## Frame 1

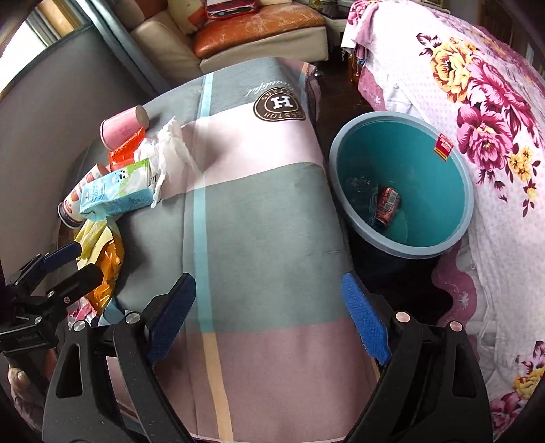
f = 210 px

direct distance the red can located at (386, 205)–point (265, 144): 12.6in.
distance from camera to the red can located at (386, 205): 16.1in.
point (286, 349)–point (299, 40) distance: 44.0in.
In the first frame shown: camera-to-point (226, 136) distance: 10.1in.
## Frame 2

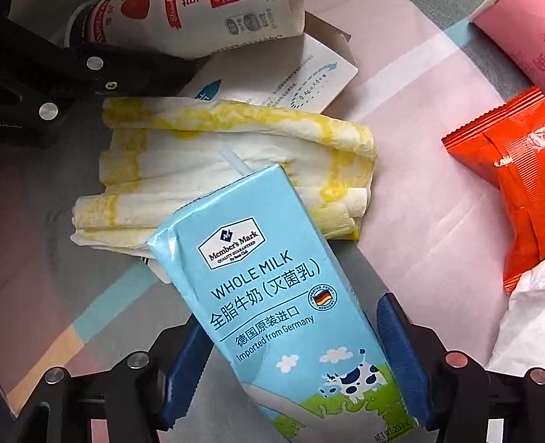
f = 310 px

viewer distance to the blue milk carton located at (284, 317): 3.4in.
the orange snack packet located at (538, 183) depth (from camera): 3.9in.
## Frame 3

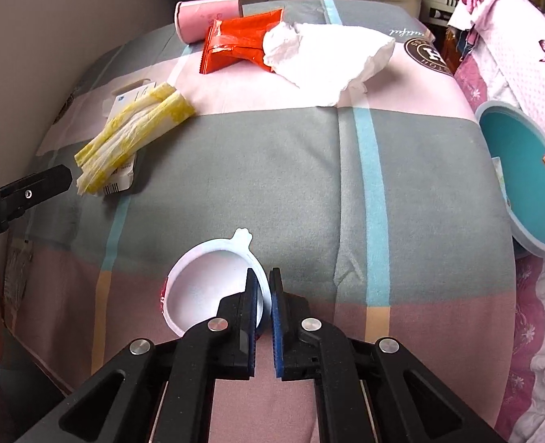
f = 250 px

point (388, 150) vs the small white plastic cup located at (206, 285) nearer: The small white plastic cup located at (206, 285).
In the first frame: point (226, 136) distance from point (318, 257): 7.5in.
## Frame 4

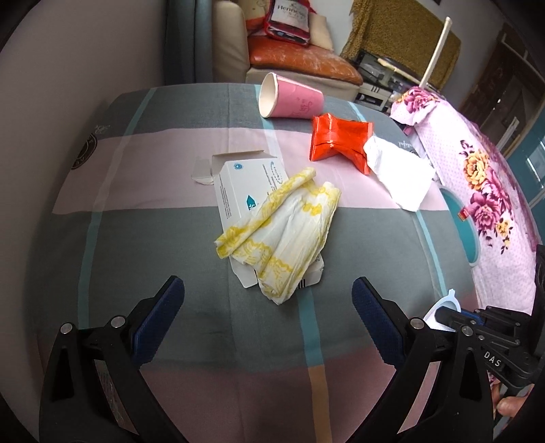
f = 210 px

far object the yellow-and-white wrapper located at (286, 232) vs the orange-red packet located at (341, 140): The orange-red packet.
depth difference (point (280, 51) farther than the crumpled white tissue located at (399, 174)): 20.0in.
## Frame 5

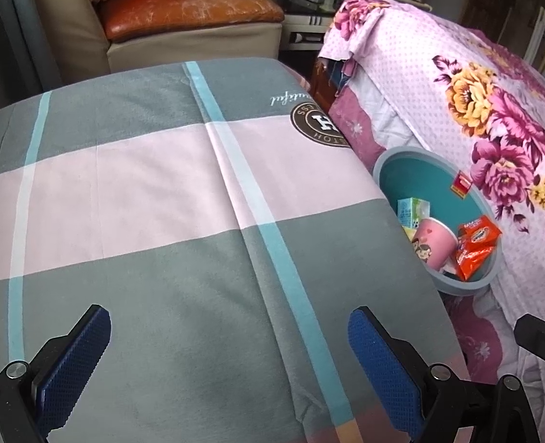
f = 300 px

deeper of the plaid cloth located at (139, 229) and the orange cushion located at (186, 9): The orange cushion.
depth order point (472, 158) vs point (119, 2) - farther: Point (119, 2).
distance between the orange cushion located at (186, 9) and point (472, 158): 36.4in.
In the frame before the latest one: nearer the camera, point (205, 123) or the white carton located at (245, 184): The white carton located at (245, 184).
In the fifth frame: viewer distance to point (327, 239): 9.2in.
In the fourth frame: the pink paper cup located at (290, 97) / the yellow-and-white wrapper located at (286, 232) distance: 7.8in.
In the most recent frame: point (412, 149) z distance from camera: 16.4in.
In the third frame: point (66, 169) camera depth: 4.9in.
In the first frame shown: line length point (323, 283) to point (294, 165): 4.8in.
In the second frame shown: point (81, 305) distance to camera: 5.9in.
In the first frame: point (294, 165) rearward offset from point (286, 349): 2.4in.
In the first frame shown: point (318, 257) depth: 7.0in.
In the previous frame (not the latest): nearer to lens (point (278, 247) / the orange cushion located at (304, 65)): Point (278, 247).
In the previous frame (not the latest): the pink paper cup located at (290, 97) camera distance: 10.0in.
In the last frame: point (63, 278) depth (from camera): 7.0in.
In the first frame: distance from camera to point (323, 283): 6.7in.
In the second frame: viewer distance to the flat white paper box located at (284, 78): 5.0in.
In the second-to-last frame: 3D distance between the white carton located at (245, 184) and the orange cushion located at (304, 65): 37.0in.
